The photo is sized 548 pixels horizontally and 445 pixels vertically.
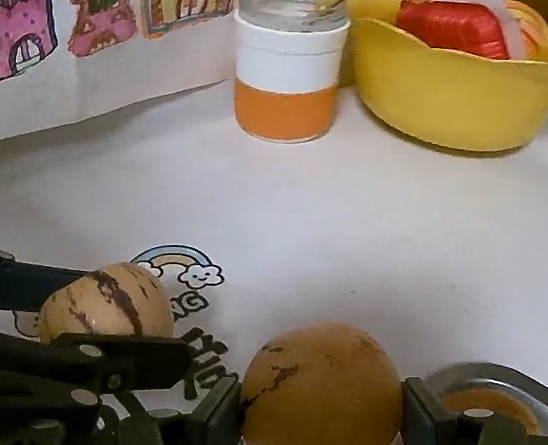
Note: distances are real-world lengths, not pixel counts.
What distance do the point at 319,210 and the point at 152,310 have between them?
0.182 meters

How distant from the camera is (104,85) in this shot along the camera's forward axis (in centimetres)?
35.6

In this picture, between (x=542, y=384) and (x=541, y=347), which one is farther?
(x=541, y=347)

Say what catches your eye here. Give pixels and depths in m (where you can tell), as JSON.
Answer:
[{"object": "orange-tan fruit", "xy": [321, 400], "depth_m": 0.122}, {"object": "metal container", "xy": [491, 381]}]

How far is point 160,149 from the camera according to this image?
39.5 cm

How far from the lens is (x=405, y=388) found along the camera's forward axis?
0.417 ft

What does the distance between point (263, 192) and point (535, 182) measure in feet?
0.706

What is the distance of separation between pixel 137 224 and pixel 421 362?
18.2cm

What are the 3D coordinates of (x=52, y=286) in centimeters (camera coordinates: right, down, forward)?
(-8.7, 2.3, 20.0)

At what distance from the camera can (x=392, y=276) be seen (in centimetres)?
30.3

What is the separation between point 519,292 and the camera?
11.64 inches

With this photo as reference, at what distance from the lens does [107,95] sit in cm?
36.2

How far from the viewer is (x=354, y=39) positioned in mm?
404

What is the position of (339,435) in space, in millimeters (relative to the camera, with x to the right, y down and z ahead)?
(15, 50, 121)

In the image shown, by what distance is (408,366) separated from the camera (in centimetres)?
25.0

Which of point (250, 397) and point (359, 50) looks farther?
point (359, 50)

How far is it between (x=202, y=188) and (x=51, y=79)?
0.125 meters

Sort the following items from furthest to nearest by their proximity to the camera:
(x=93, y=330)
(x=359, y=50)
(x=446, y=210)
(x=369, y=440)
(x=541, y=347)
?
1. (x=359, y=50)
2. (x=446, y=210)
3. (x=541, y=347)
4. (x=93, y=330)
5. (x=369, y=440)
